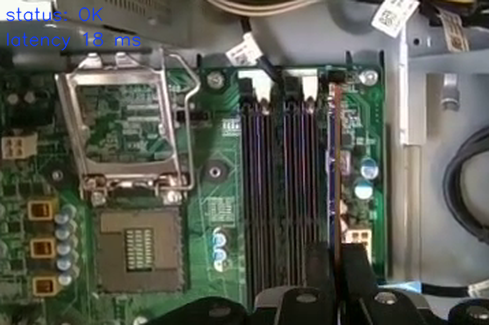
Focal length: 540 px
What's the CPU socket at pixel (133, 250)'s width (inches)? 1.6
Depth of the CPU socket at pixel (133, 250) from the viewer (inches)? 10.2
